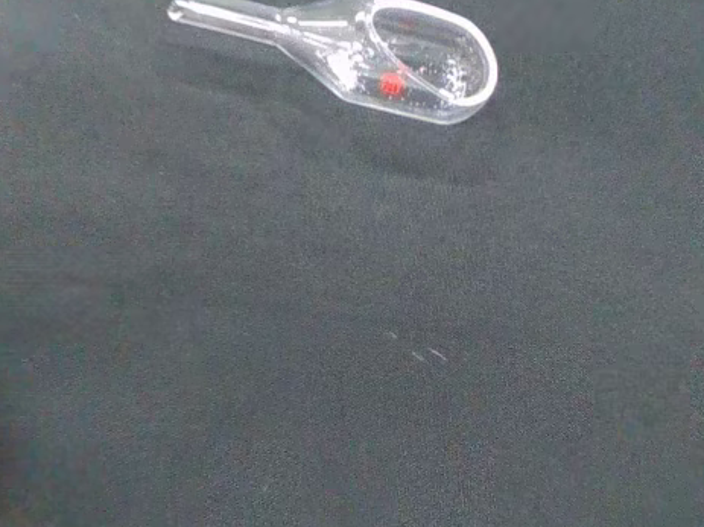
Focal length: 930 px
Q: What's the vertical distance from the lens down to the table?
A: Roughly 26.3 centimetres.
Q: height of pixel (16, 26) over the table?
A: Roughly 0.0 centimetres.
